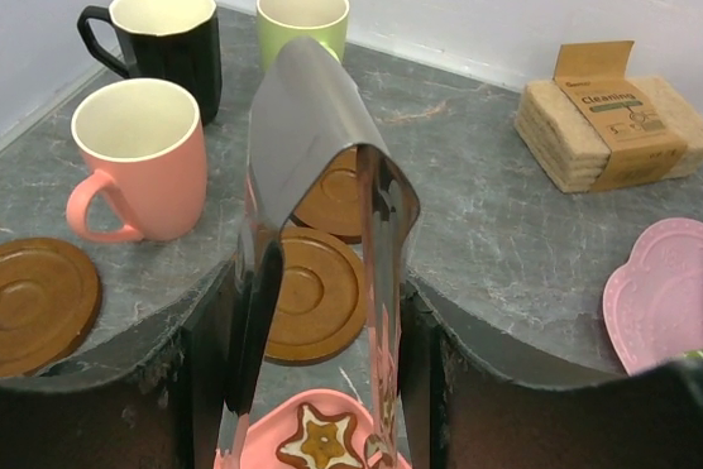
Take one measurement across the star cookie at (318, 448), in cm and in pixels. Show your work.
Physical span: about 4.4 cm
Edges: (296, 467), (355, 419)
Span in the image = sqrt((355 - 296)^2 + (467 - 419)^2) = 76 px
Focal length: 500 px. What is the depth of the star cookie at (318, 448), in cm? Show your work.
Depth = focal length * physical span / span in the image = 500 * 4.4 / 76 = 28.9 cm
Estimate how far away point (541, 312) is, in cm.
36.8
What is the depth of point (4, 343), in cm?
32.0
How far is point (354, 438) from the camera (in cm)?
29.9
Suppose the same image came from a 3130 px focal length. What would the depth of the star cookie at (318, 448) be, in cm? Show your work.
Depth = focal length * physical span / span in the image = 3130 * 4.4 / 76 = 181.2 cm
